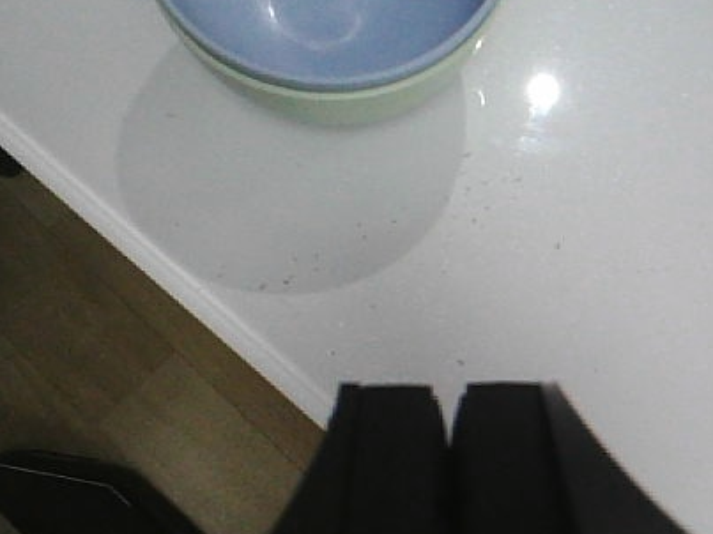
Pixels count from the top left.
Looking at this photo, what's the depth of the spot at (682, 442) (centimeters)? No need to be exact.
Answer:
31 cm.
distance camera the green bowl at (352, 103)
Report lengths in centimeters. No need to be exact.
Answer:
31 cm.
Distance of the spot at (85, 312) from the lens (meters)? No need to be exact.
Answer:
1.15 m.
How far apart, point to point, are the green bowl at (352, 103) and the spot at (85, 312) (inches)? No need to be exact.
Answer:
36 in.
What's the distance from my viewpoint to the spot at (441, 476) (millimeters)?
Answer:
96 mm.
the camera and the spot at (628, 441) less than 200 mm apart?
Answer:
Nope.
